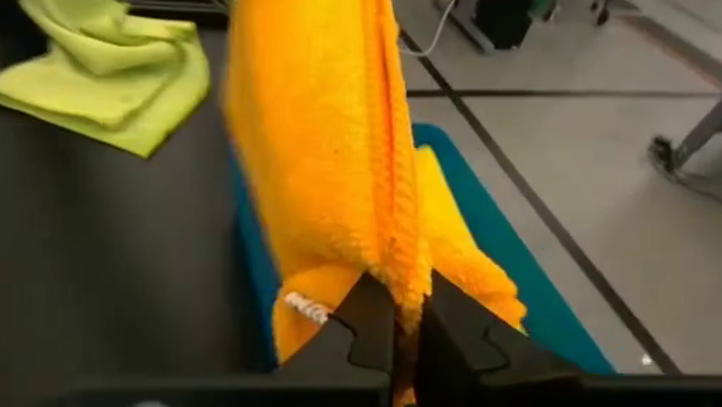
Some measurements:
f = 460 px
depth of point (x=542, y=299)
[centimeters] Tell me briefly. The camera sees point (x=542, y=299) at a depth of 31.0 centimetres.
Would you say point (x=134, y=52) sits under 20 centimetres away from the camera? no
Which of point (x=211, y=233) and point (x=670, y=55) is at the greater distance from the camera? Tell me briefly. From the camera's viewpoint, the farther of point (x=211, y=233) and point (x=670, y=55) is point (x=670, y=55).
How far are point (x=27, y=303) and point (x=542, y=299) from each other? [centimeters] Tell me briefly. The segment joining point (x=27, y=303) and point (x=542, y=299) has a length of 33.2 centimetres.
